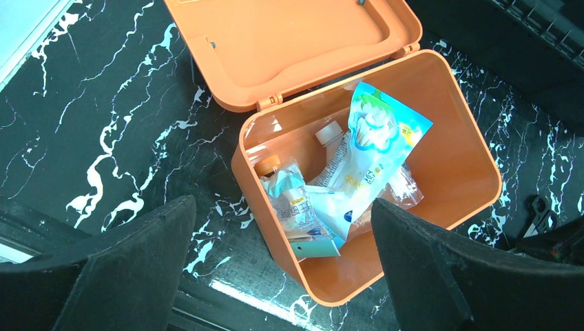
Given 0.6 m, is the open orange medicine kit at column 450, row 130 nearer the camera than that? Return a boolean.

true

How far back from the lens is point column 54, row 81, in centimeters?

Roughly 30.1 cm from the viewpoint.

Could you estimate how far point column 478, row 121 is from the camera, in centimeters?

About 44.7 cm from the camera.

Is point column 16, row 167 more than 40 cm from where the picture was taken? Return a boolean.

false

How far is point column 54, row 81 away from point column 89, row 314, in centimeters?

Best guess: 32.4 cm.

